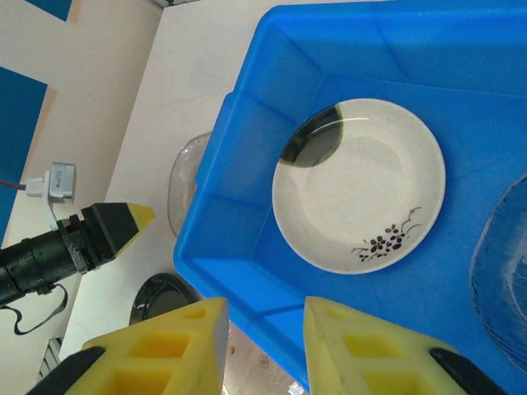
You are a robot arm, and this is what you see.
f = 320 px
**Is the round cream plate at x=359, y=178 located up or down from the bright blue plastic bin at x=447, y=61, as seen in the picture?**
Down.

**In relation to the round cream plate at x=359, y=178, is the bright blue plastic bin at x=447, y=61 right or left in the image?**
Right.

